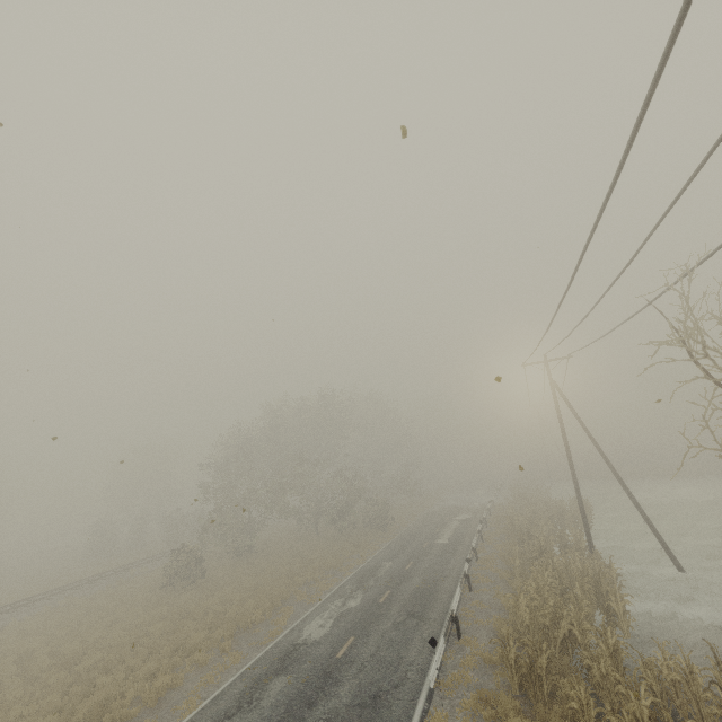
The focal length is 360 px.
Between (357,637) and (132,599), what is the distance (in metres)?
17.9

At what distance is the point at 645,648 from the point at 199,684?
1636 centimetres

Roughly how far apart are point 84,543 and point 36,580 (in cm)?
2334

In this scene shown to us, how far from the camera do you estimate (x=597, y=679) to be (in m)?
10.2

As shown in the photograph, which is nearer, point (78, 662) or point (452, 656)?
point (452, 656)

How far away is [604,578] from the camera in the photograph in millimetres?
15664

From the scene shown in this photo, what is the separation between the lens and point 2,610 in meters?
23.8

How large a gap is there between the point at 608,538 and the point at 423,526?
15329mm

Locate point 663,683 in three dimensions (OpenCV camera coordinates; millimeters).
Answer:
(7984, 8490, 9516)

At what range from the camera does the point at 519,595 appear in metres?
14.2

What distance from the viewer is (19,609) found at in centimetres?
2441

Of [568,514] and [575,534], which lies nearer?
[575,534]

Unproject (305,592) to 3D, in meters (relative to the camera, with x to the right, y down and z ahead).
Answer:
(-3.35, 13.92, 21.67)

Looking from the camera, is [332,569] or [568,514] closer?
[332,569]

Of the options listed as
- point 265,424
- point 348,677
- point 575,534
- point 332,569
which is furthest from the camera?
point 265,424

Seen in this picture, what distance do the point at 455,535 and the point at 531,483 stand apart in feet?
90.4

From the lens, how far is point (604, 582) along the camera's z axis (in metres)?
15.6

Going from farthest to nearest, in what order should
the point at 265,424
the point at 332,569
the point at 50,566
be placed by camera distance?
the point at 50,566 > the point at 265,424 > the point at 332,569

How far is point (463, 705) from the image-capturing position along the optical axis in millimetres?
10781

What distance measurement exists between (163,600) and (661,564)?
29534mm

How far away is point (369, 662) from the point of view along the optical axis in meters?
13.2
